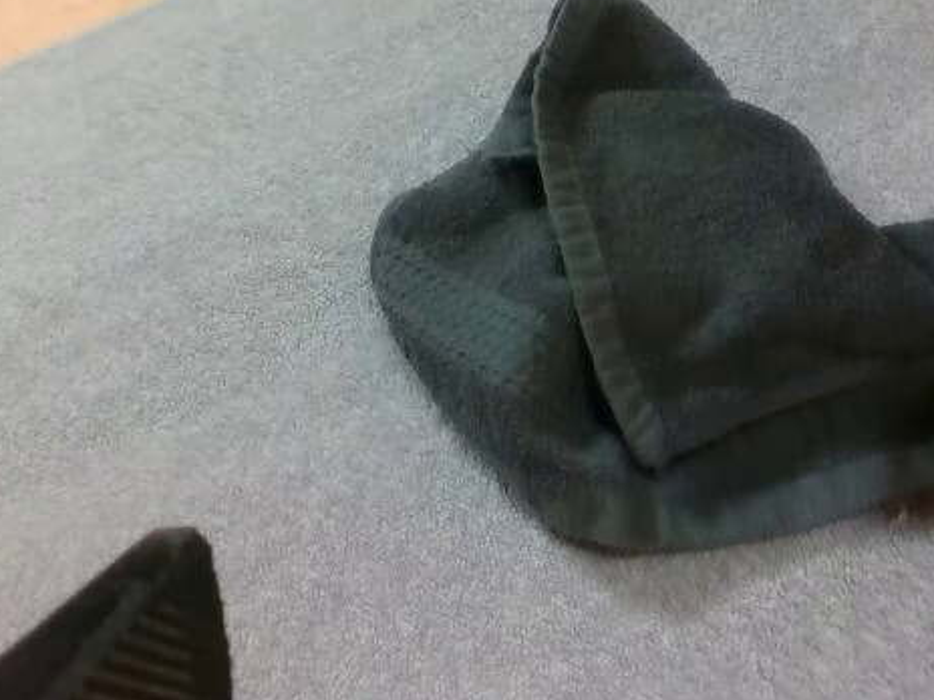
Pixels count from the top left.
The estimated width of the towel at [685, 314] is 20cm.
